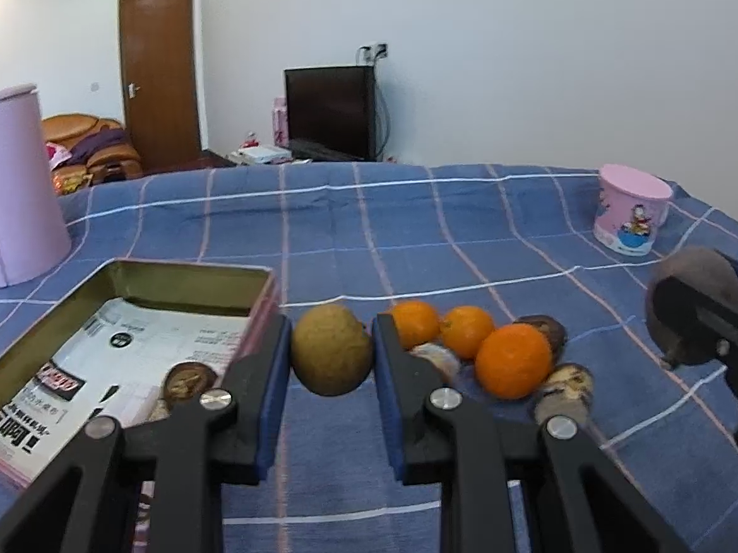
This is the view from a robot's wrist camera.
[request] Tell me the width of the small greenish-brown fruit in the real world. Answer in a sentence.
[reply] In reality, the small greenish-brown fruit is 24 millimetres wide.
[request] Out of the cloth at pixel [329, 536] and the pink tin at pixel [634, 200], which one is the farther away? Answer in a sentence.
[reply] Seen from the camera, of the cloth at pixel [329, 536] and the pink tin at pixel [634, 200] the further one is the pink tin.
